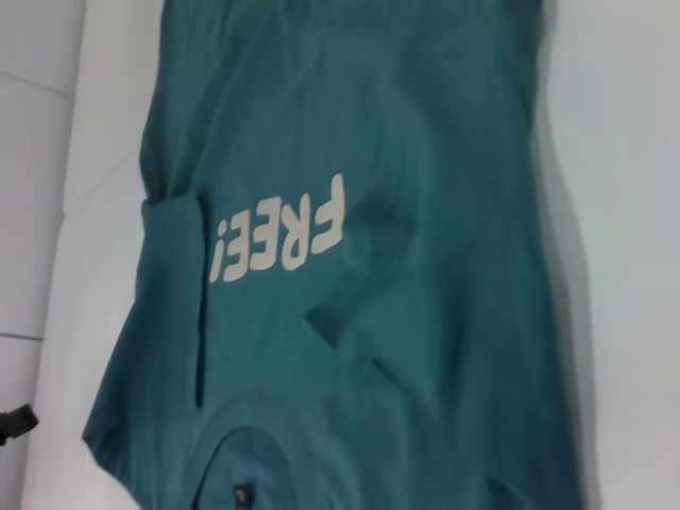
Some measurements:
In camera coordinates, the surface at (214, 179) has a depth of 55.0 cm.
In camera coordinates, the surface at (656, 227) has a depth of 23.9 cm.
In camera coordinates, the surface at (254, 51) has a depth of 53.2 cm.
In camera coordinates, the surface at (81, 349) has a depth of 79.6 cm.
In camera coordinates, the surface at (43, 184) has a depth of 103.8 cm.
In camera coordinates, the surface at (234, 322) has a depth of 47.9 cm.
